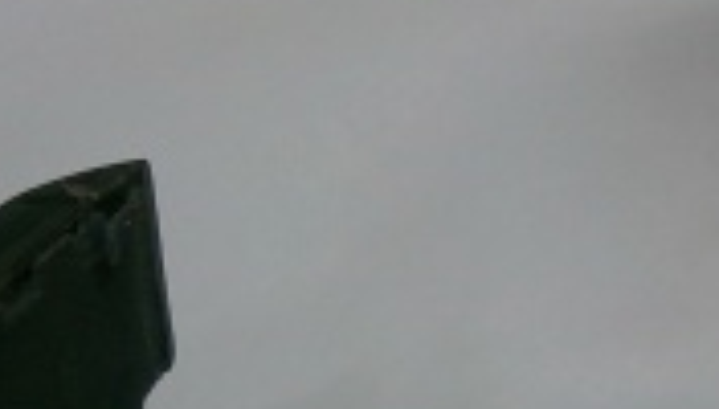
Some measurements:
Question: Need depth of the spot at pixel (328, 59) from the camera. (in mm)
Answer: About 282 millimeters.

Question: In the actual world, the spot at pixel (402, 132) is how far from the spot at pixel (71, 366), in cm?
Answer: About 18.2 centimeters.

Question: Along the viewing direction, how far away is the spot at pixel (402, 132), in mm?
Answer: About 255 millimeters.

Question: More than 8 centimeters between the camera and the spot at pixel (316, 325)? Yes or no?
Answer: Yes.

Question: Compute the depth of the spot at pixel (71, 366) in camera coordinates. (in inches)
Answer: About 3.1 inches.

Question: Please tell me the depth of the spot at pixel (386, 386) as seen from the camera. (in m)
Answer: About 0.197 meters.

